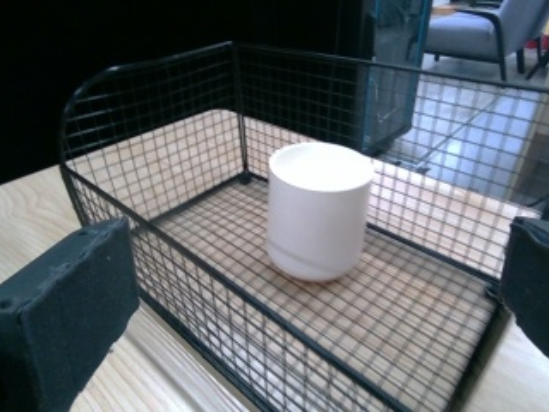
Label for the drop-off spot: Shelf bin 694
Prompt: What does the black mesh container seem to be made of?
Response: Metal wire

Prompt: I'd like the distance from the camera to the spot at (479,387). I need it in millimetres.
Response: 235 millimetres.

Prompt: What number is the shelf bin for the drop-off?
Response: The drop-off is shelf bin 694.

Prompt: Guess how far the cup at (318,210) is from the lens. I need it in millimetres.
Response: 263 millimetres.

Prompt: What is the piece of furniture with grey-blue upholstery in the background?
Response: A chair

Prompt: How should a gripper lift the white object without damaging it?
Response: Grip its sides gently and lift straight up

